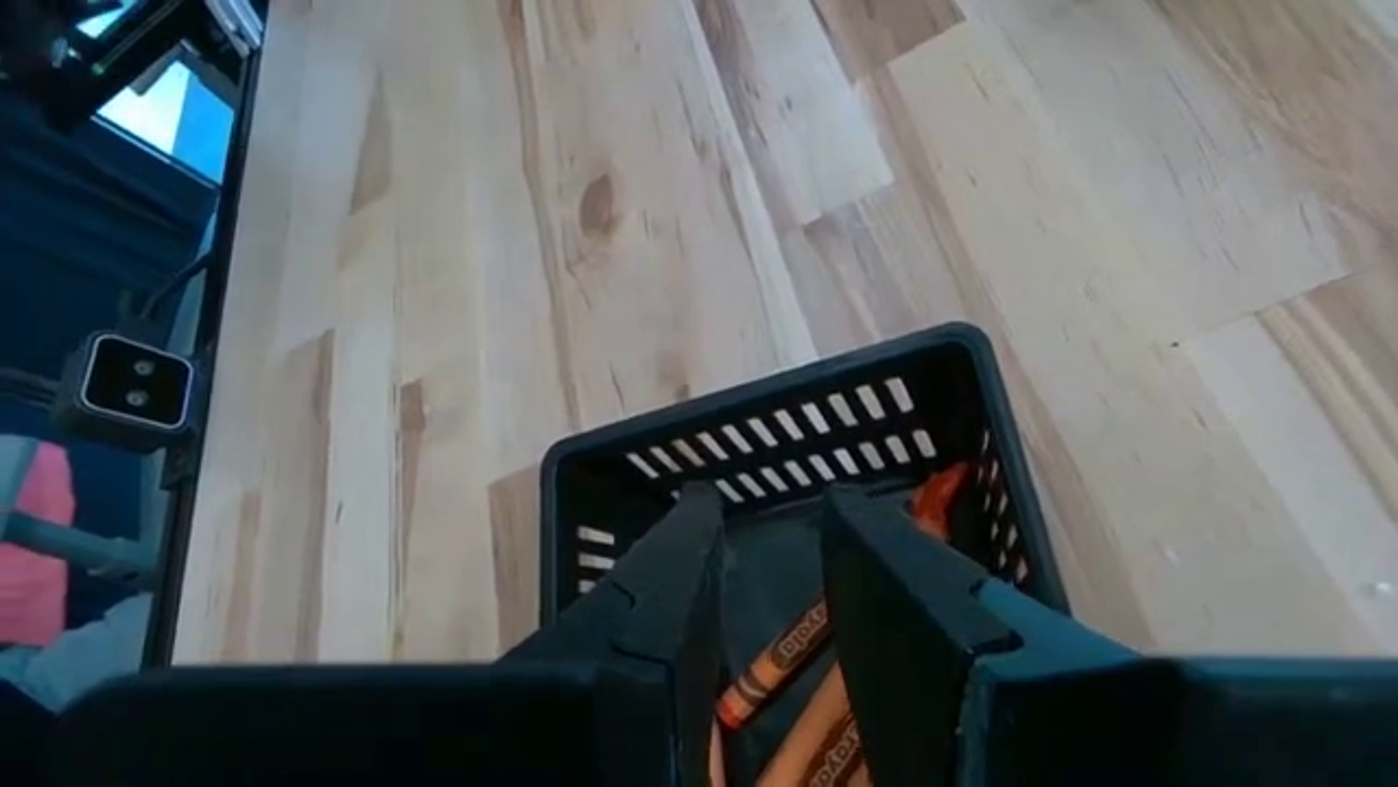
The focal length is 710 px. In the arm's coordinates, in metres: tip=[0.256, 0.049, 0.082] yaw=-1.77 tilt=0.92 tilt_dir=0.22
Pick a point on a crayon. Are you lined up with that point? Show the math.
Crayon: pixel (802, 637)
Going straight down, the gripper lands at: (919, 606)
Gap right in the picture ~ -0.027 m
Gap up in the picture ~ -0.008 m
Picture right, in the arm's axes = (cos(yaw), sin(yaw)) = (cos(-1.77), sin(-1.77)) = (-0.198, -0.980)
Picture up, in the arm's axes = (-sin(yaw), cos(yaw)) = (0.980, -0.198)
Move = gap right * picture right + gap up * picture up = -0.027 * (-0.198, -0.980) + (-0.008) * (0.980, -0.198) = (-0.002, 0.028) m
New position = tip + move = (0.256, 0.049) + (-0.002, 0.028) = (0.254, 0.077) m
Distance to move = sqrt((-0.002)**2 + 0.028**2) = 0.028 m
Lined up (within 0.02 m)? 0.028 >= 0.02, so no
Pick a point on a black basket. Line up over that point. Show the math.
Black basket: pixel (866, 418)
Going straight down, the gripper lands at: (919, 606)
Gap right in the picture ~ 0.000 m
Gap up in the picture ~ 0.039 m
Picture right, in the arm's axes = (cos(yaw), sin(yaw)) = (cos(-1.77), sin(-1.77)) = (-0.198, -0.980)
Picture up, in the arm's axes = (-sin(yaw), cos(yaw)) = (0.980, -0.198)
Move = gap right * picture right + gap up * picture up = 0.000 * (-0.198, -0.980) + 0.039 * (0.980, -0.198) = (0.038, -0.008) m
New position = tip + move = (0.256, 0.049) + (0.038, -0.008) = (0.294, 0.041) m
Distance to move = sqrt(0.038**2 + (-0.008)**2) = 0.039 m
Lined up before moving (within 0.02 m)? 0.039 >= 0.02, so no
